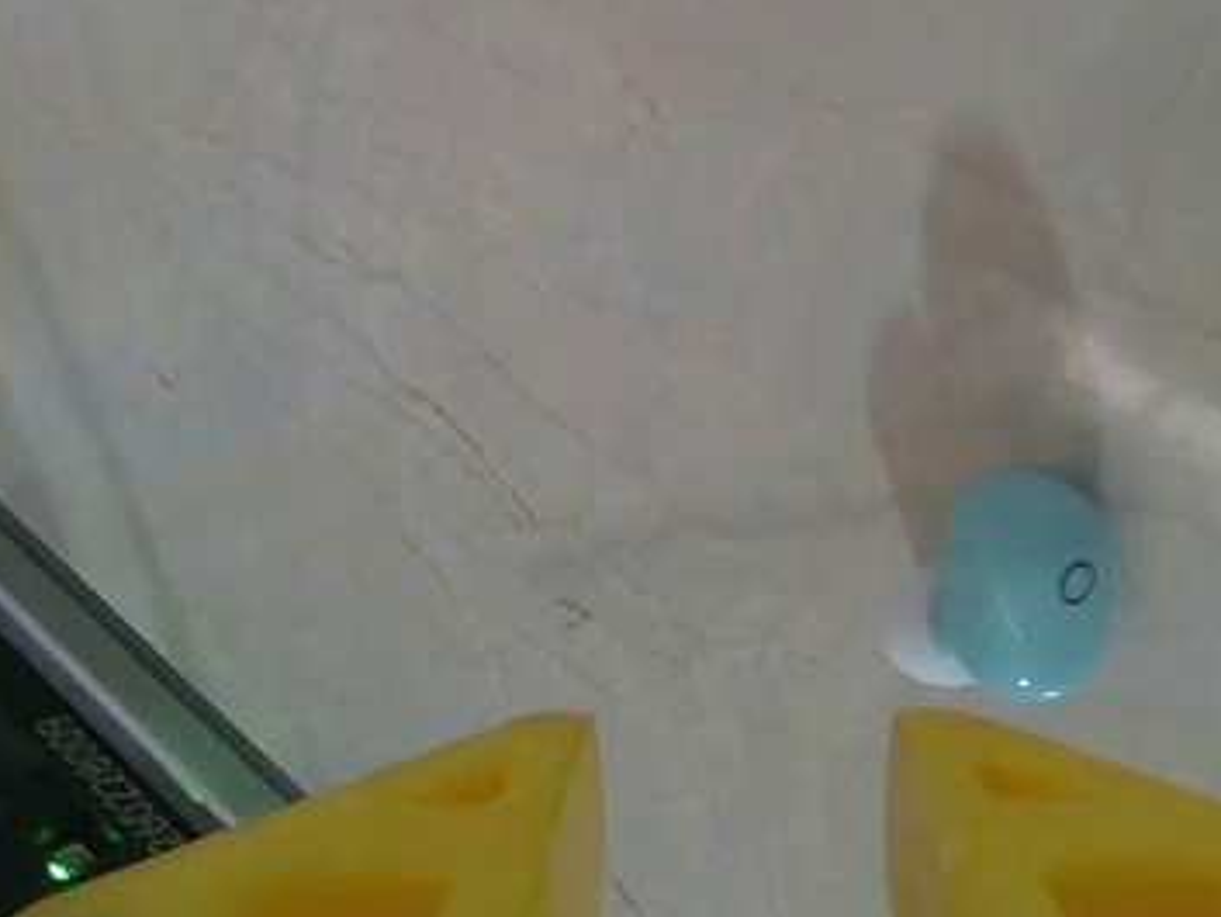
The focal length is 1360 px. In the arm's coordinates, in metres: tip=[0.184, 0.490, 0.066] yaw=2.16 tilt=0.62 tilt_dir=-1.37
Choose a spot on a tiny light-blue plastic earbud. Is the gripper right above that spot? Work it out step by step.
Tiny light-blue plastic earbud: at (1022, 610)
Going straight down, the gripper lands at: (983, 557)
Offset right in the picture: about 0.004 m
Offset up in the picture: about -0.004 m
Picture right, in the arm's axes = (cos(yaw), sin(yaw)) = (cos(2.16), sin(2.16)) = (-0.556, 0.831)
Picture up, in the arm's axes = (-sin(yaw), cos(yaw)) = (-0.831, -0.556)
Move = offset right * picture right + offset up * picture up = 0.004 * (-0.556, 0.831) + (-0.004) * (-0.831, -0.556) = (0.001, 0.006) m
Target = tip + move = (0.184, 0.490) + (0.001, 0.006) = (0.185, 0.496) m
Distance to move = sqrt(0.001^2 + 0.006^2) = 0.006 m
Lined up (within 0.02 m)? 0.006 < 0.02, so yes
